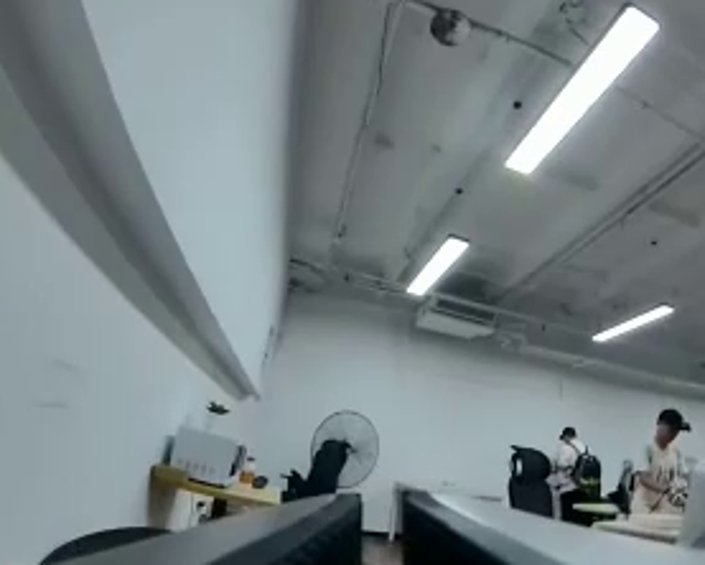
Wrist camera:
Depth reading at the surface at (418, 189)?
about 3.33m
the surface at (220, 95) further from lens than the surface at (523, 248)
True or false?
false
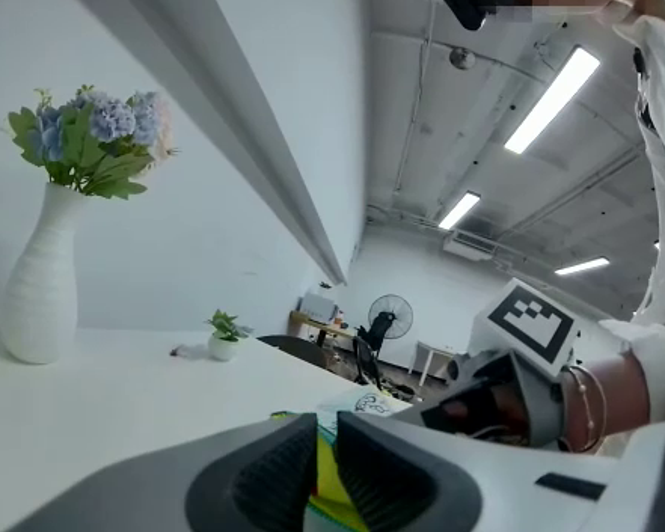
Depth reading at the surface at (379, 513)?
about 0.06m
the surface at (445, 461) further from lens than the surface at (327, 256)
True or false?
false
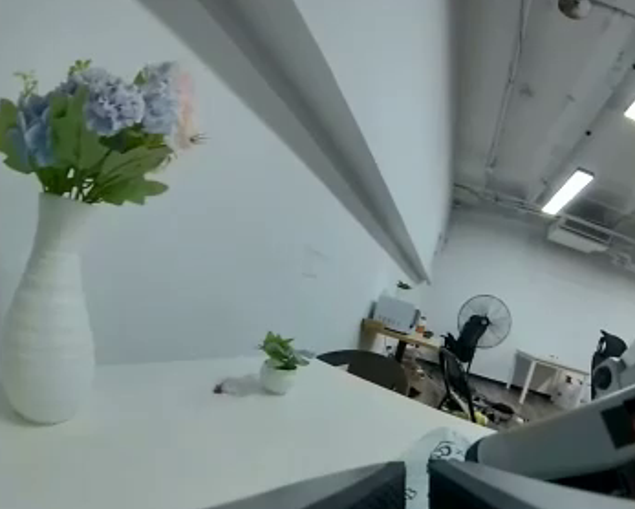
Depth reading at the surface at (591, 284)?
about 3.18m
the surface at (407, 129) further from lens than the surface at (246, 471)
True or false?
true
